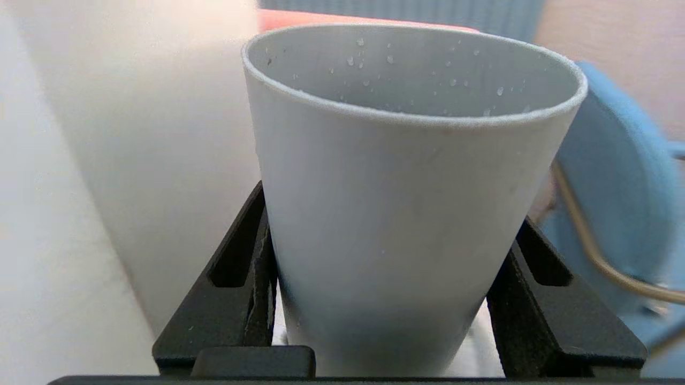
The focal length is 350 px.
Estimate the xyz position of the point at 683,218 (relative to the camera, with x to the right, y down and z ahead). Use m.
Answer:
(0.431, 0.029, 0.435)

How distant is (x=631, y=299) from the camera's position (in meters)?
0.51

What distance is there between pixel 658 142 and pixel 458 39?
49.6 centimetres

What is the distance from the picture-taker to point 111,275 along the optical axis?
106mm

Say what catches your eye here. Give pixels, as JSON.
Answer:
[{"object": "cup", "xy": [406, 214]}]

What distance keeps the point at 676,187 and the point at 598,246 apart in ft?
0.52

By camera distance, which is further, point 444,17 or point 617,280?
point 444,17

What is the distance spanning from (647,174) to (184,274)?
1.781 feet

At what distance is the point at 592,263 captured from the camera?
55.4cm

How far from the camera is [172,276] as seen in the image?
0.415ft

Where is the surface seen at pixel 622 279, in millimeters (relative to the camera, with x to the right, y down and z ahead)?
(403, 120, 493)

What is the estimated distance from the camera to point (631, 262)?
0.49 metres

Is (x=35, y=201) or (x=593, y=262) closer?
(x=35, y=201)

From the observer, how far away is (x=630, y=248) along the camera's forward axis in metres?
0.49

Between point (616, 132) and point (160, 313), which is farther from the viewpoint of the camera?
point (616, 132)

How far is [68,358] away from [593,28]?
109.3cm

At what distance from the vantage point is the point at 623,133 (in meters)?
0.47

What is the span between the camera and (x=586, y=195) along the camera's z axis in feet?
1.98
